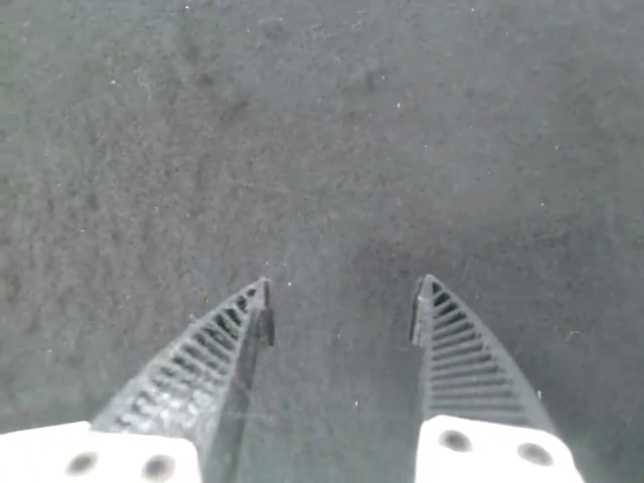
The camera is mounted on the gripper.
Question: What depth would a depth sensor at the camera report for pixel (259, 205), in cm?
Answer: approx. 18.2 centimetres

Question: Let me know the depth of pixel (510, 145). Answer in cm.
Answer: approx. 17.6 centimetres

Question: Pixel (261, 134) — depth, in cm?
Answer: approx. 19.0 centimetres

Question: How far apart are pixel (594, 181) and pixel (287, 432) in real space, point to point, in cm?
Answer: approx. 14.3 centimetres

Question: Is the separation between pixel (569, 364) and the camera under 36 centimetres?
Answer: yes

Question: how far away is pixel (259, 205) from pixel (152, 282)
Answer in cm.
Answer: approx. 5.1 centimetres

